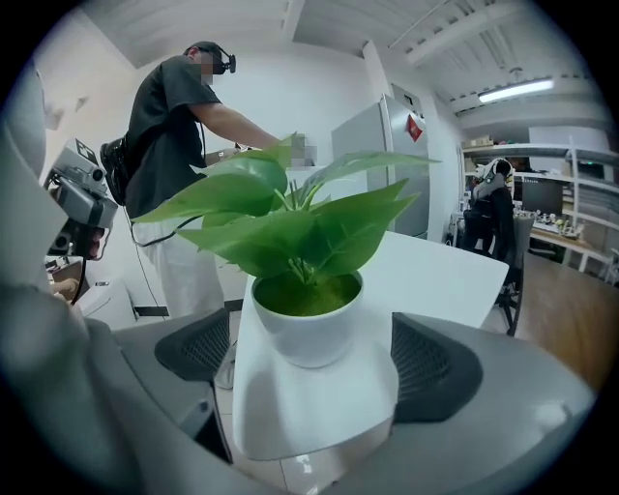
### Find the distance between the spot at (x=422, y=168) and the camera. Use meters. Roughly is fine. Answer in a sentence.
From where the picture was taken, the spot at (x=422, y=168) is about 0.76 meters away.

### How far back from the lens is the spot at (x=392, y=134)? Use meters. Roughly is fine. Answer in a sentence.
The spot at (x=392, y=134) sits 0.59 meters from the camera.

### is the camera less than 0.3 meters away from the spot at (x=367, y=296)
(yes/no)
Yes

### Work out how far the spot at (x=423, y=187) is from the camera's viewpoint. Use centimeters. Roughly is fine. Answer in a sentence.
The range from the camera to the spot at (x=423, y=187) is 80 centimeters.

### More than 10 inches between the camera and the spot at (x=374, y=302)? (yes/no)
No

